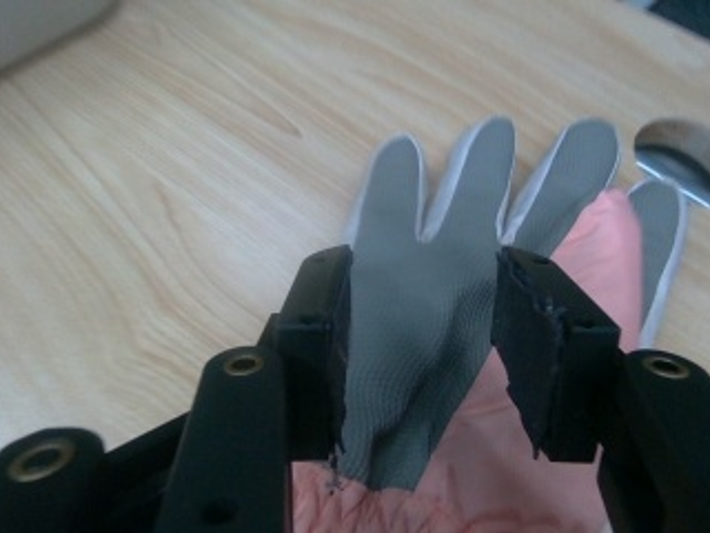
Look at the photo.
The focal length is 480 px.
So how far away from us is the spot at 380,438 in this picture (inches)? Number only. 4.6
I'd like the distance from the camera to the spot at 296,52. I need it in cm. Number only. 23.4
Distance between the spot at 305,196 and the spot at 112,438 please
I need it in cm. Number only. 10.8
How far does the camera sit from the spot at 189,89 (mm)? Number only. 221
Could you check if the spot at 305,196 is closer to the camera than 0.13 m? no
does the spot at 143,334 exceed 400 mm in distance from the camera no
